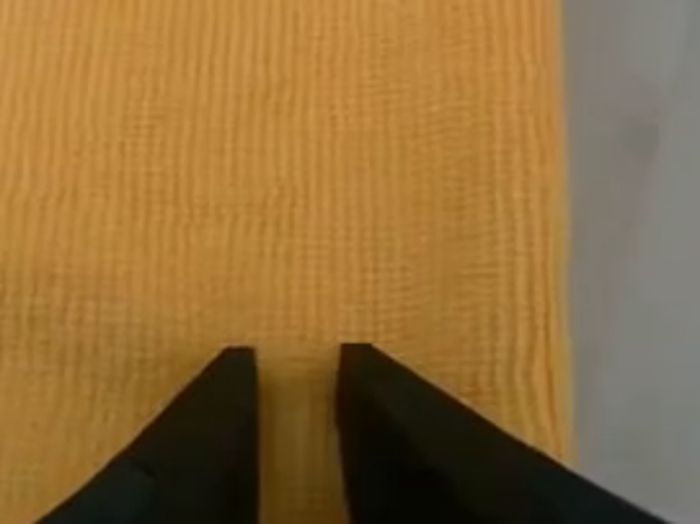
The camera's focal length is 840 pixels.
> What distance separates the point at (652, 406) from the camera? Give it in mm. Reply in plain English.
The distance from the camera to the point at (652, 406) is 124 millimeters.
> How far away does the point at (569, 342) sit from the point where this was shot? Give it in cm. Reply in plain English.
The camera sees the point at (569, 342) at a depth of 12.4 centimeters.
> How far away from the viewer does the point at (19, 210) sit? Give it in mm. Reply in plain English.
From the lens, the point at (19, 210) is about 109 millimeters away.
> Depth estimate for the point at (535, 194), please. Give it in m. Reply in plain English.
The distance from the camera to the point at (535, 194) is 0.121 meters.
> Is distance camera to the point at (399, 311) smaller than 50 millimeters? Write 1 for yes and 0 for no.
0
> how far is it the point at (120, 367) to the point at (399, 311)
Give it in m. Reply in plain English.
A straight line from the point at (120, 367) to the point at (399, 311) would be 0.038 meters long.
